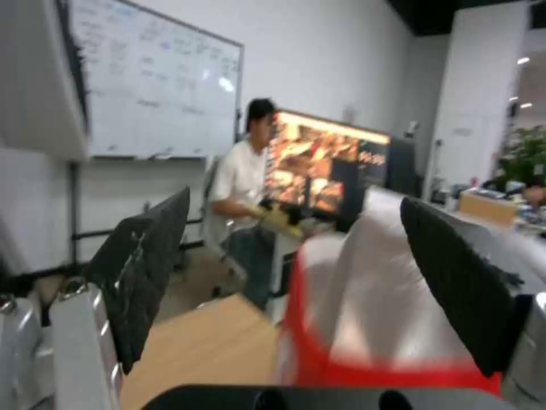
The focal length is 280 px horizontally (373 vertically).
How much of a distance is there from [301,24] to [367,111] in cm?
210.7

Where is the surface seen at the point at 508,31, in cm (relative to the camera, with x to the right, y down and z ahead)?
(390.2, -214.7, 452.8)

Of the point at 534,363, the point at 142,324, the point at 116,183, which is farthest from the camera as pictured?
the point at 116,183

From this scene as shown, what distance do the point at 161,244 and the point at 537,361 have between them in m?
0.114

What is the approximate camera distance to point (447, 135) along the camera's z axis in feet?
16.669

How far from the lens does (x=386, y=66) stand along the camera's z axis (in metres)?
5.367

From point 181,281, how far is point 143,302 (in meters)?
2.849

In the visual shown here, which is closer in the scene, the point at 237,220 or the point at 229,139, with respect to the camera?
the point at 237,220

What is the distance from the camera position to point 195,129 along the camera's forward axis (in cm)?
295.5

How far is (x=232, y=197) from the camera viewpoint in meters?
2.008

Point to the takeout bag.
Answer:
(369,319)

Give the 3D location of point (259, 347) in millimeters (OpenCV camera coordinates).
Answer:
(-30, 256, 661)

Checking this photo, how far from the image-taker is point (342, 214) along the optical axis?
4.831ft

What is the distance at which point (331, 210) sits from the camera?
4.819ft

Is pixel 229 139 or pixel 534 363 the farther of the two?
pixel 229 139

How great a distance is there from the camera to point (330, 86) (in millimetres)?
4361

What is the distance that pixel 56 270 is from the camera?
95.57 inches

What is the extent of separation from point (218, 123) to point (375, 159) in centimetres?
208.0
